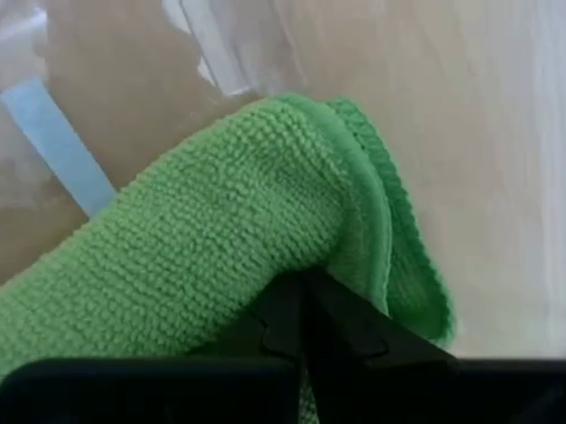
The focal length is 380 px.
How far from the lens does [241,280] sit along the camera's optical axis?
86 millimetres

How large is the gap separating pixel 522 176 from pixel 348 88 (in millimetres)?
76

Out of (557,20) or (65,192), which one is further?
(557,20)

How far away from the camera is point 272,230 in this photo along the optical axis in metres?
0.085

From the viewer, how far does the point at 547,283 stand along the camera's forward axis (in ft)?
0.529

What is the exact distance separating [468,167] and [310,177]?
69 mm

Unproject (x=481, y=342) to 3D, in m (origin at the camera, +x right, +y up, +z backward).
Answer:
(0.080, -0.053, -0.159)

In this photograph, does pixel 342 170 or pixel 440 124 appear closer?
pixel 342 170

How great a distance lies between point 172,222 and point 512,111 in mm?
114

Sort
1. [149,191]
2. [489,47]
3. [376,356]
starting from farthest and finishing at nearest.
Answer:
[489,47]
[149,191]
[376,356]

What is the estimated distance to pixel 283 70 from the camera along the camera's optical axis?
0.098 metres

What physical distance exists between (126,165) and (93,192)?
0.034 feet

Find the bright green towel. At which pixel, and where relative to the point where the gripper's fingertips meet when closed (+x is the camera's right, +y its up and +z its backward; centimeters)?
[234, 224], offset (-1.5, 1.6, 2.7)

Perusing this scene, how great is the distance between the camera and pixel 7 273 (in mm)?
89

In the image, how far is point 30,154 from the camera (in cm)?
8.4

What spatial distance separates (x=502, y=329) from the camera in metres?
0.161

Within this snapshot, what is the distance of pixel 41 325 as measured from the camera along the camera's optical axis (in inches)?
2.86

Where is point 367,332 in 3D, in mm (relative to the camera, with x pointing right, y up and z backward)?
(14, -21, -67)
